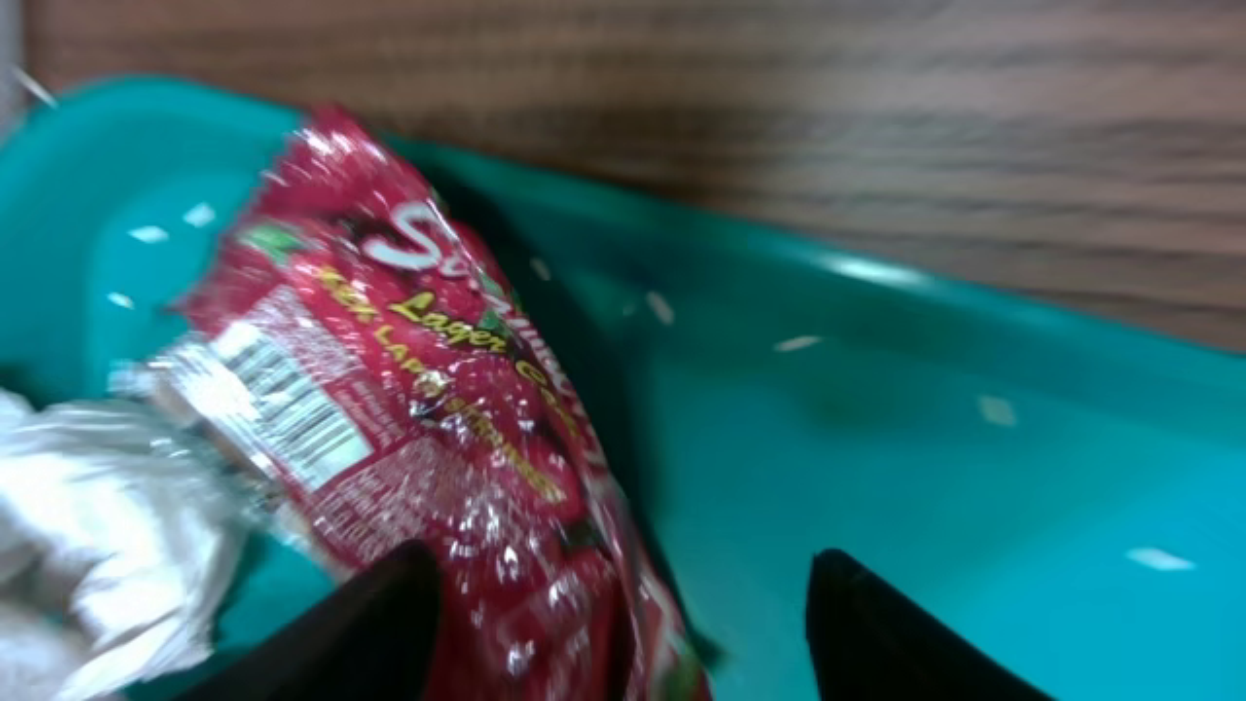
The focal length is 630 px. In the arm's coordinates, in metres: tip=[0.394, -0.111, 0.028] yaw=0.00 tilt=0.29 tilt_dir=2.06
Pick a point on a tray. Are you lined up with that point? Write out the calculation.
Tray: pixel (845, 402)
Spot straight below the gripper: (626, 548)
Offset right in the image ≈ 0.038 m
Offset up in the image ≈ 0.019 m
Image right, in the arm's axes = (cos(yaw), sin(yaw)) = (cos(0.00), sin(0.00)) = (1.000, 0.000)
Image up, in the arm's axes = (-sin(yaw), cos(yaw)) = (0.000, 1.000)
Move = offset right × image right + offset up × image up = 0.038 × (1.000, 0.000) + 0.019 × (0.000, 1.000) = (0.038, 0.019) m
Goal = tip + move = (0.394, -0.111) + (0.038, 0.019) = (0.432, -0.092) m
Length of the move = √(0.038² + 0.019²) = 0.042 m
Lined up (within 0.02 m)? 0.042 ≥ 0.02, so no
